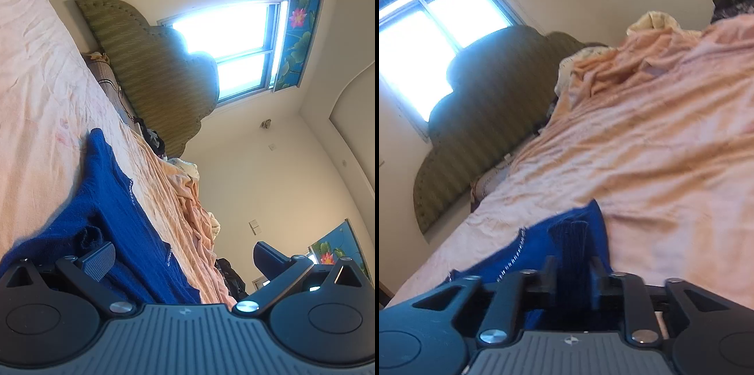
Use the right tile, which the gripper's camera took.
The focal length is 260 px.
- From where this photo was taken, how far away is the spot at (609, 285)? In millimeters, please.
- approximately 90 millimeters
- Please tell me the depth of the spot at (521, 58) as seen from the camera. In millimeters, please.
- approximately 1674 millimeters
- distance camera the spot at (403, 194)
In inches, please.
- approximately 52.0 inches
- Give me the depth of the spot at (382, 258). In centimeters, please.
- approximately 121.7 centimeters
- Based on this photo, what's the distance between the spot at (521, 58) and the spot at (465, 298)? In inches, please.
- approximately 74.6 inches
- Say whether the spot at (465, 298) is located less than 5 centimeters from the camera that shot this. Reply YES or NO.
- NO
